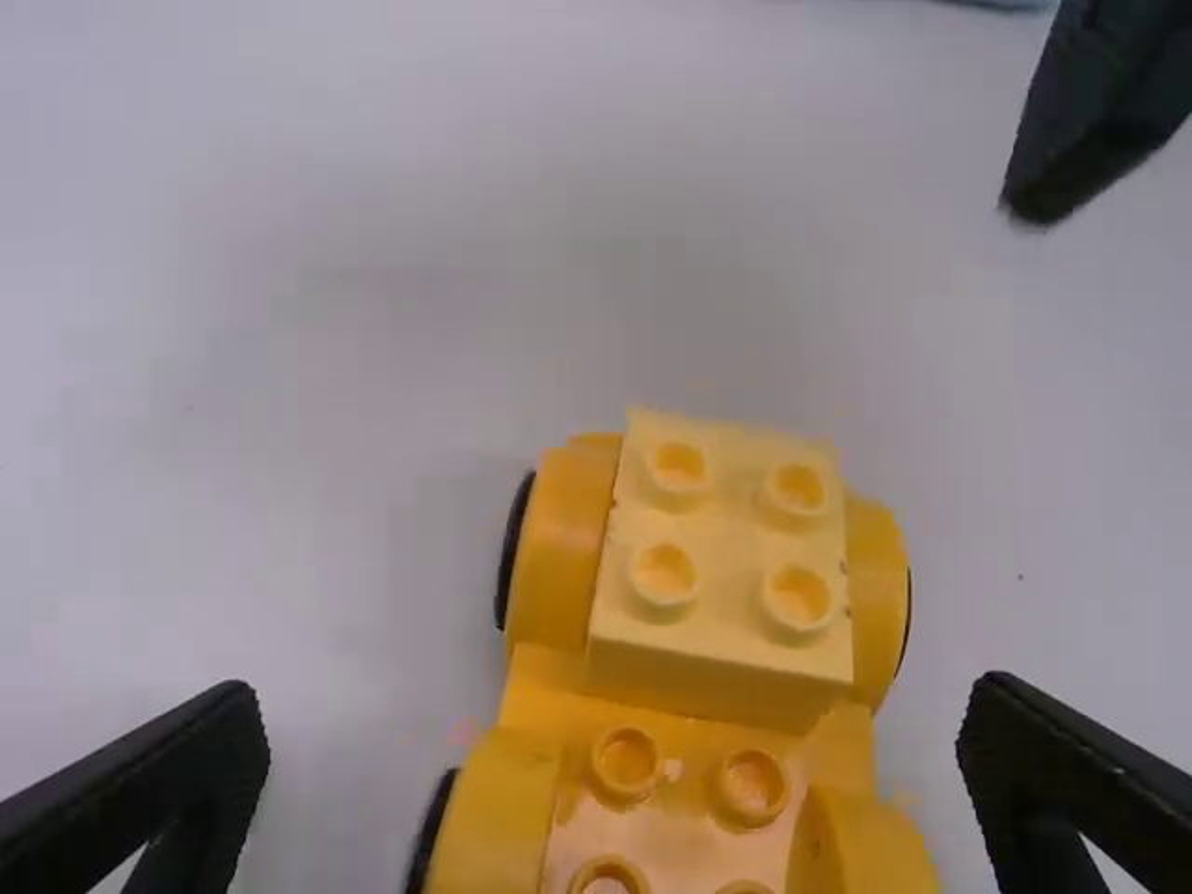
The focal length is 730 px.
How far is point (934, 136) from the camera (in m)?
0.253
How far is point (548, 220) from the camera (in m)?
0.198
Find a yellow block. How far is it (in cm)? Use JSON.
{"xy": [721, 623], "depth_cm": 8.7}
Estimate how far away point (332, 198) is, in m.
0.195
